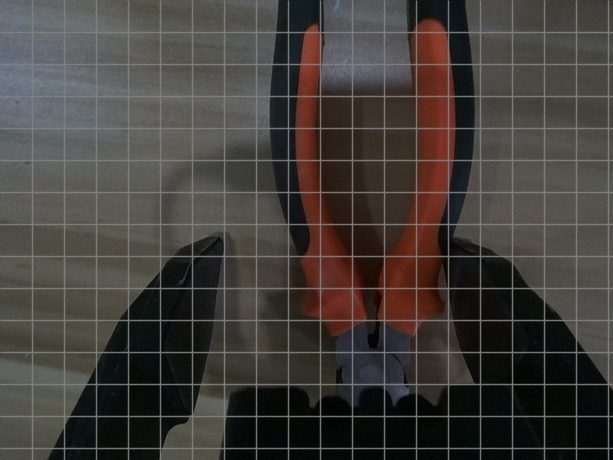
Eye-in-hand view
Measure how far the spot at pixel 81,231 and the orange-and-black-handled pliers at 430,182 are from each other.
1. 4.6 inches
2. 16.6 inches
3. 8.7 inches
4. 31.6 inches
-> 1
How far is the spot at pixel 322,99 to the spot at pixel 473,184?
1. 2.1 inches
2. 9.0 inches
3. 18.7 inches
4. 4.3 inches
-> 1
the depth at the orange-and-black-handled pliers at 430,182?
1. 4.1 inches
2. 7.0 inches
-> 1
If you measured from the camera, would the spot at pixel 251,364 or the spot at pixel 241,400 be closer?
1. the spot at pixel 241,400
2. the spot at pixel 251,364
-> 1
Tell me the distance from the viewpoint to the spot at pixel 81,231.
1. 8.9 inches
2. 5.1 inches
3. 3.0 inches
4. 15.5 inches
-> 2
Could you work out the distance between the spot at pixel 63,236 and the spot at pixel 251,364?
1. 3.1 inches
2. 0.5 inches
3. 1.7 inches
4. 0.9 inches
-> 1
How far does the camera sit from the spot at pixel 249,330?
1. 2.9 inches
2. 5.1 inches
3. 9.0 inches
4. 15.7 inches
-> 2
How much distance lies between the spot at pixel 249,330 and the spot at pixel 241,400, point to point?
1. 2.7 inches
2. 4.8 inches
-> 1
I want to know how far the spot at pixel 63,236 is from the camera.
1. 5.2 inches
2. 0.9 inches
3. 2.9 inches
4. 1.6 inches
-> 1
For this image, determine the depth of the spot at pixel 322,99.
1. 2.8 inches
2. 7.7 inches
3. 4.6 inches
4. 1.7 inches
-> 3
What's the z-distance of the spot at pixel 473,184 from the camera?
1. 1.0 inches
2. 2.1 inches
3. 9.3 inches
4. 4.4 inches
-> 4
